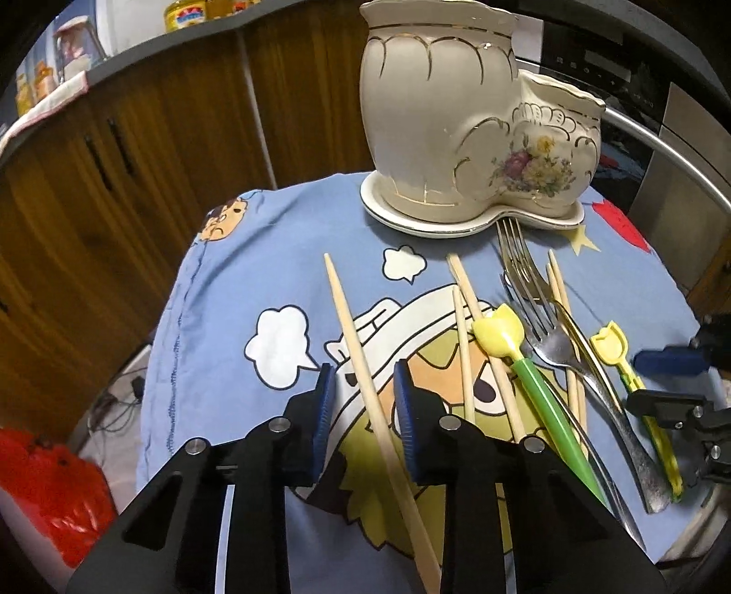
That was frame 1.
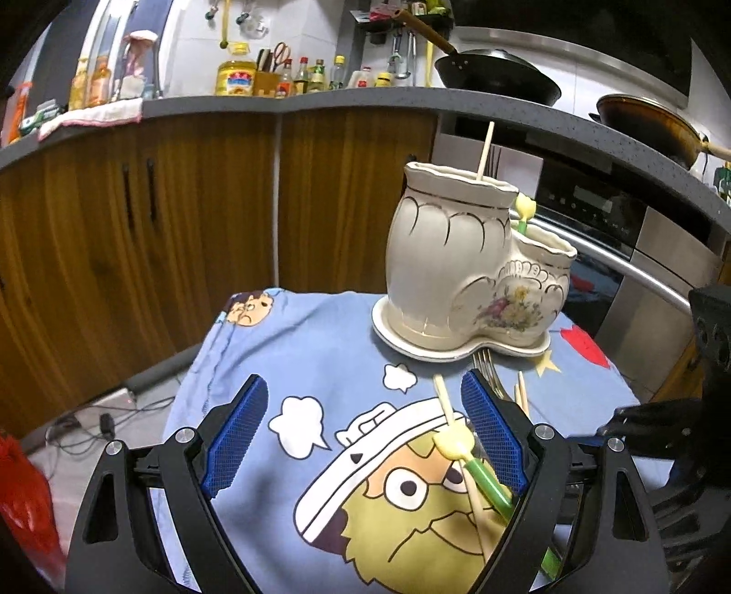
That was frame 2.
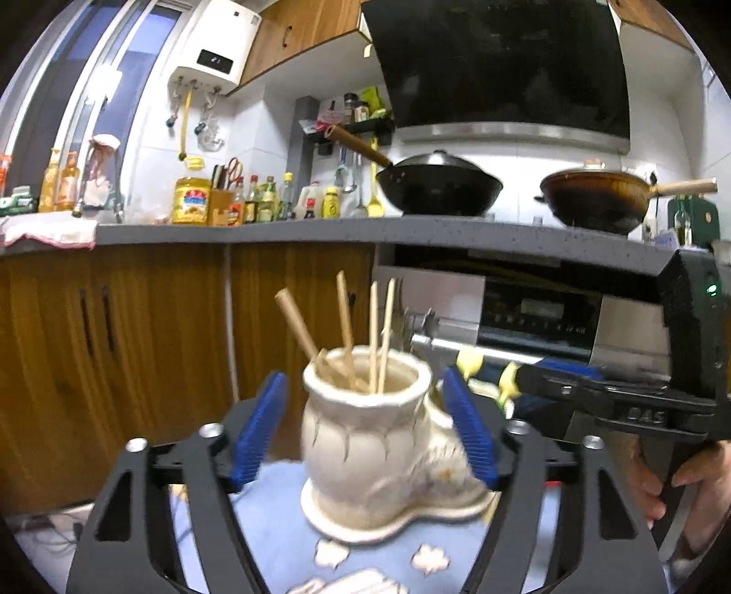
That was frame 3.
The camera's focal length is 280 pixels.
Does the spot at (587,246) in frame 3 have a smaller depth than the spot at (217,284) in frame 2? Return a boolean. true
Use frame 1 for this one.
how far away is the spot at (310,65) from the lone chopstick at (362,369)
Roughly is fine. approximately 61 centimeters
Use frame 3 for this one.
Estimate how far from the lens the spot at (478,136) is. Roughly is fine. approximately 84 centimeters
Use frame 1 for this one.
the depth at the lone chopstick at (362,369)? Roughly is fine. approximately 13 centimeters
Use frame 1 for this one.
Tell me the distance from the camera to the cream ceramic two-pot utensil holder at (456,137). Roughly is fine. approximately 11 centimeters
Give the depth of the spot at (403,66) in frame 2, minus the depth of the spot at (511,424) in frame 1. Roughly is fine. 72 centimeters
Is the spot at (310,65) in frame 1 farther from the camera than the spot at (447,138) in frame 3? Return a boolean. false
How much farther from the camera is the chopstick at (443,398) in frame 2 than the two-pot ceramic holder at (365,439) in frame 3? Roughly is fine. 5 centimeters
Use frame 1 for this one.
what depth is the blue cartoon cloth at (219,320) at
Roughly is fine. approximately 15 centimeters
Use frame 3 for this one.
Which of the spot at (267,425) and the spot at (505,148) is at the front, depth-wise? the spot at (267,425)
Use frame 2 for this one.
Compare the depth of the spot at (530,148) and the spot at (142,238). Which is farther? the spot at (142,238)
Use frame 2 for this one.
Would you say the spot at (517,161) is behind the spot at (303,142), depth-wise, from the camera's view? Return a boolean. false
